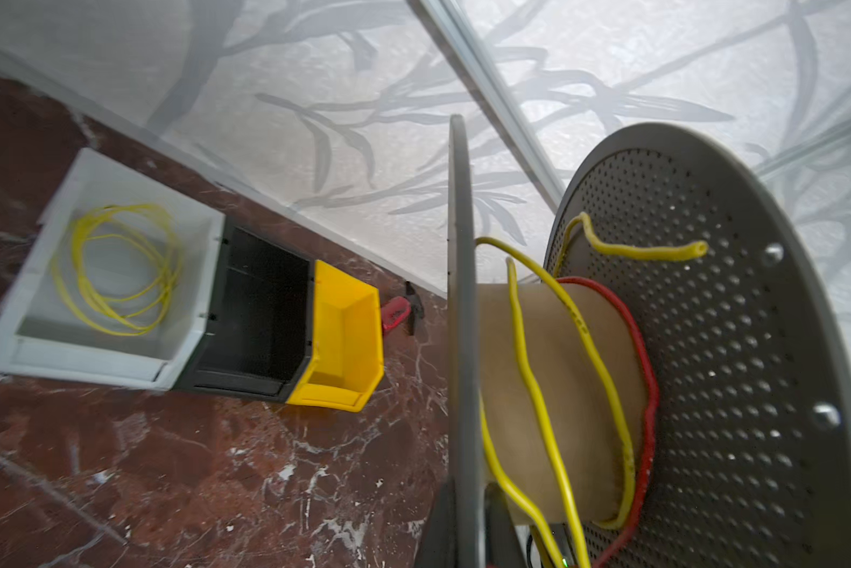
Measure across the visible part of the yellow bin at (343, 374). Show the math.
Real size ≈ 18.6 cm
Edges: (330, 407), (357, 280)
Size in pixels = sqrt((357 - 330)^2 + (407 - 280)^2) = 130 px
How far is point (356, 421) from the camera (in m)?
0.571
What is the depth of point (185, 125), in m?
0.486
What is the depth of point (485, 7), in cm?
44.2
